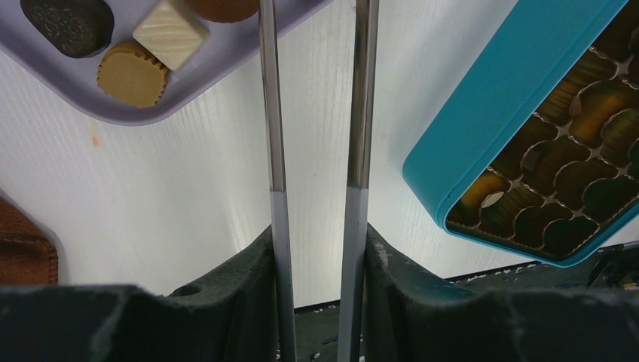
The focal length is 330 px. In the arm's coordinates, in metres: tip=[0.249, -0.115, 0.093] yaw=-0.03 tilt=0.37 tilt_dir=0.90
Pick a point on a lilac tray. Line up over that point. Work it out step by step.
Lilac tray: pixel (67, 75)
Spot straight below the gripper: (292, 141)
Gap right in the image ≈ -0.112 m
Gap up in the image ≈ 0.054 m
Image right, in the arm's axes = (cos(yaw), sin(yaw)) = (cos(-0.03), sin(-0.03)) = (1.000, -0.030)
Image up, in the arm's axes = (-sin(yaw), cos(yaw)) = (0.030, 1.000)
Move = gap right · image right + gap up · image up = -0.112 · (1.000, -0.030) + 0.054 · (0.030, 1.000) = (-0.110, 0.057) m
New position = tip + move = (0.249, -0.115) + (-0.110, 0.057) = (0.139, -0.058) m
Length of the move = √((-0.110)² + 0.057²) = 0.124 m
Lined up before moving (within 0.02 m)? 0.124 ≥ 0.02, so no
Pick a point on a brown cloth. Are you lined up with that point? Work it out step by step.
Brown cloth: pixel (27, 252)
Spot straight below the gripper: (292, 141)
Gap right in the image ≈ -0.175 m
Gap up in the image ≈ -0.053 m
Image right, in the arm's axes = (cos(yaw), sin(yaw)) = (cos(-0.03), sin(-0.03)) = (1.000, -0.030)
Image up, in the arm's axes = (-sin(yaw), cos(yaw)) = (0.030, 1.000)
Move = gap right · image right + gap up · image up = -0.175 · (1.000, -0.030) + (-0.053) · (0.030, 1.000) = (-0.177, -0.048) m
New position = tip + move = (0.249, -0.115) + (-0.177, -0.048) = (0.072, -0.163) m
Length of the move = √((-0.177)² + (-0.048)²) = 0.183 m
Lined up (within 0.02 m)? 0.183 ≥ 0.02, so no
